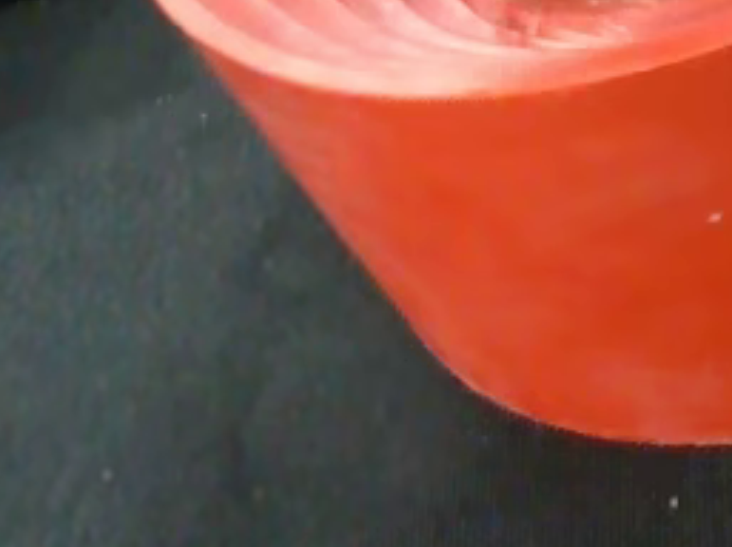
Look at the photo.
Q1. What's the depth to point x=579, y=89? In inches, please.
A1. 4.6in

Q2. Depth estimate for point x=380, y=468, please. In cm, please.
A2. 17.0cm

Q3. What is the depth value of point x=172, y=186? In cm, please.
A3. 20.5cm

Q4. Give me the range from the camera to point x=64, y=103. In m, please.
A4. 0.223m

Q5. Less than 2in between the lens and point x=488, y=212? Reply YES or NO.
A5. NO

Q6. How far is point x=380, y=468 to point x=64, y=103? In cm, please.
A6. 7.7cm

